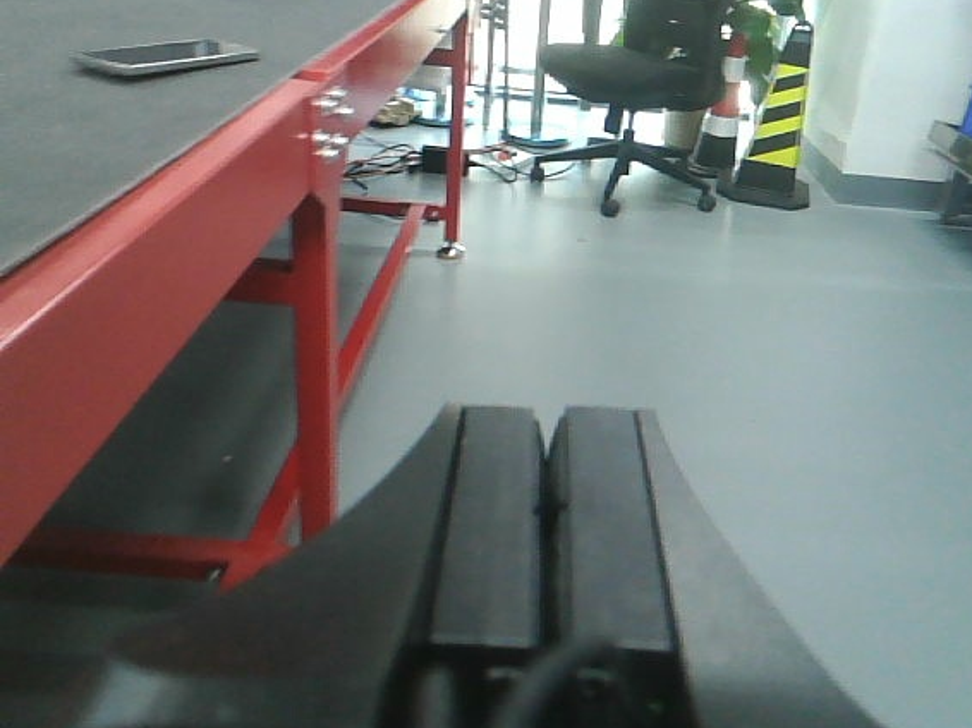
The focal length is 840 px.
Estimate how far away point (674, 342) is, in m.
2.024
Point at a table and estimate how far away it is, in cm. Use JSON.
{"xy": [105, 303], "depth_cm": 42.2}
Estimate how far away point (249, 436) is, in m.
1.573
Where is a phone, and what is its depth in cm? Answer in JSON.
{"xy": [165, 60], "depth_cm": 72.2}
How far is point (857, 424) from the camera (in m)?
1.763
